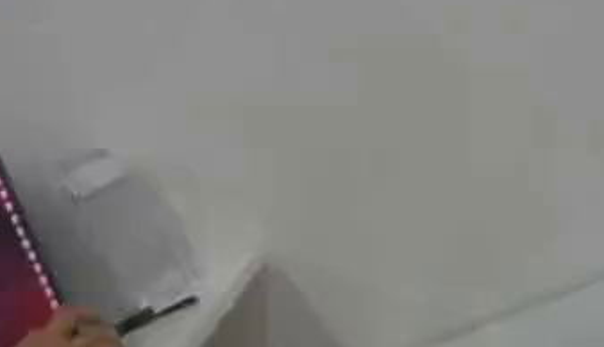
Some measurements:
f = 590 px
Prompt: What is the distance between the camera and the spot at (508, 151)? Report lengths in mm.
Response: Around 647 millimeters

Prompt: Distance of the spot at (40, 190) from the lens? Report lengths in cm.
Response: Around 81.1 centimeters

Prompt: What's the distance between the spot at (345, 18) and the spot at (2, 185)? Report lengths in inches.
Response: Around 18.5 inches

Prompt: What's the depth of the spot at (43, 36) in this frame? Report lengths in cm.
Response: Around 75.3 centimeters

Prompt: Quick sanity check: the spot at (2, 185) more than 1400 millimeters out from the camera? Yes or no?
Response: No

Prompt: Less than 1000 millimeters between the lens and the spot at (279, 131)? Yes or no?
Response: Yes

